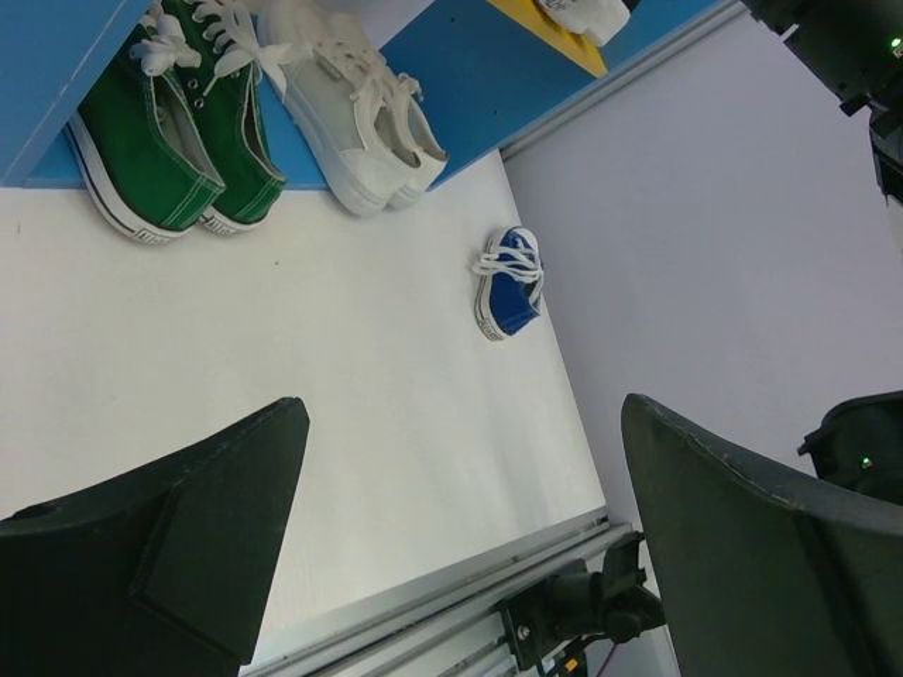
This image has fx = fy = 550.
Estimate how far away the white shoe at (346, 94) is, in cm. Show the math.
True size ≈ 9.9 cm
Opposite edges: (296, 121), (382, 75)
Size in pixels = √((382 - 296)² + (121 - 75)²) = 98 px
Depth = focal length × true size / size in pixels = 550 × 9.9 / 98 = 55.6 cm
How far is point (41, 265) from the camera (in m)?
0.337
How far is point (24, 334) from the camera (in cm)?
31.7
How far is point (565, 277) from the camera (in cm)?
99.4
